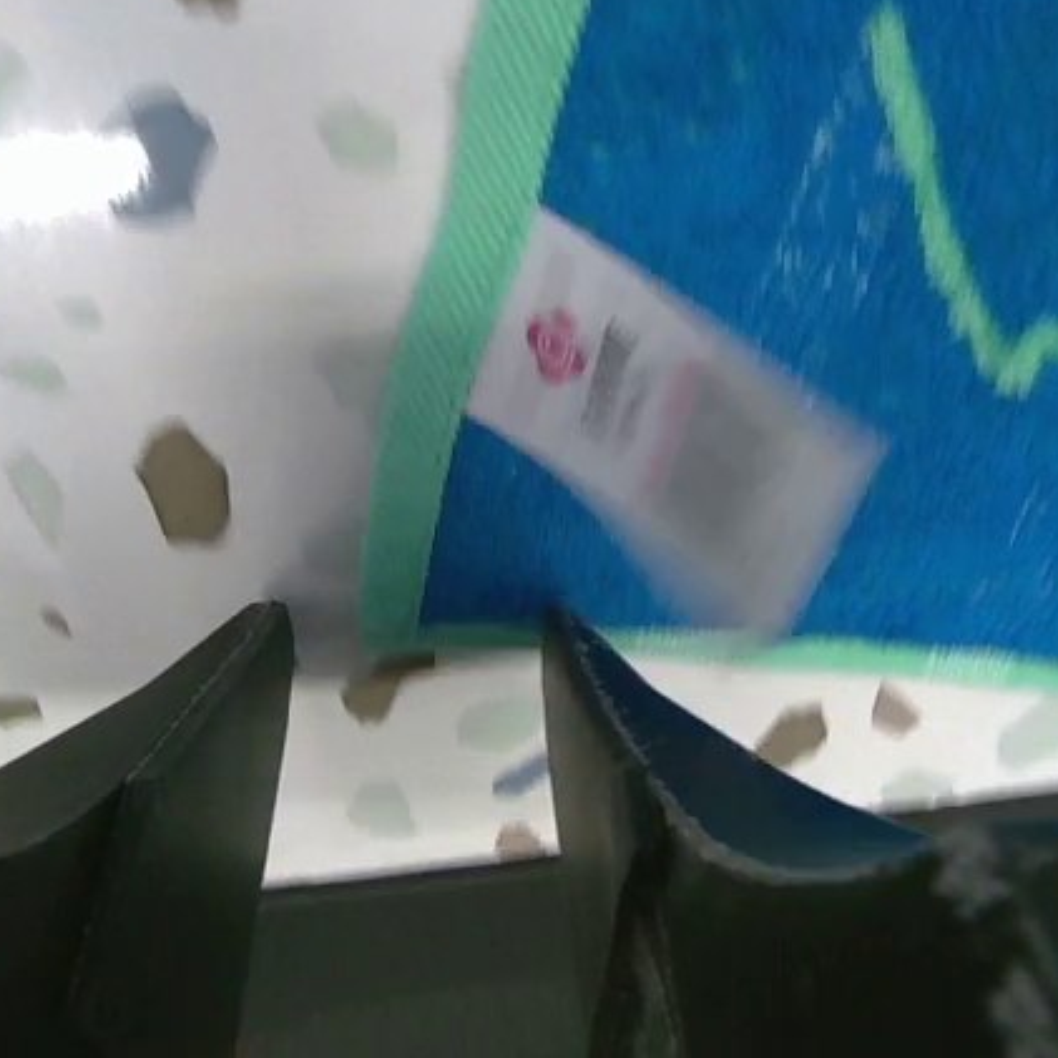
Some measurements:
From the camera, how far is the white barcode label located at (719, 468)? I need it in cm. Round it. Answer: 14 centimeters
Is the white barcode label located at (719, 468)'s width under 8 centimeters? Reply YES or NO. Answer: YES
